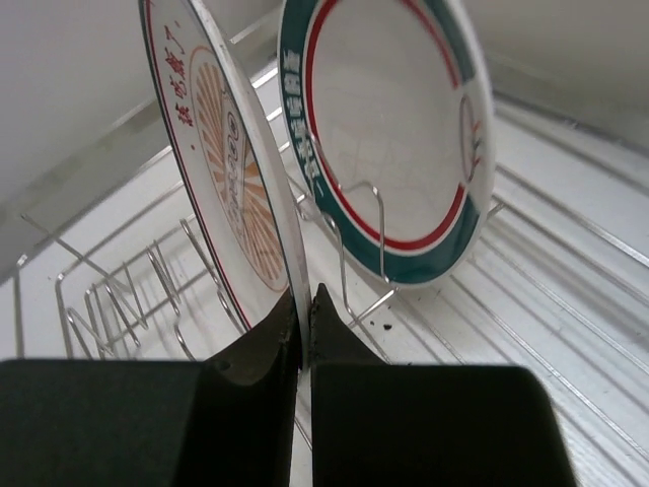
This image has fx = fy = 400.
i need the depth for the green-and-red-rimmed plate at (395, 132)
Close to 20.8 centimeters.
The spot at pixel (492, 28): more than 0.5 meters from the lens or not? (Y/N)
N
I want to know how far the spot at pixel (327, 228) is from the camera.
Maybe 30.7 centimeters.
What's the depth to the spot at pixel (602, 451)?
Somewhere near 18.6 centimeters.
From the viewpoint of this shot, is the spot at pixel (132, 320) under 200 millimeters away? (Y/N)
N
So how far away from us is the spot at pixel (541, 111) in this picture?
The spot at pixel (541, 111) sits about 30.5 centimeters away.
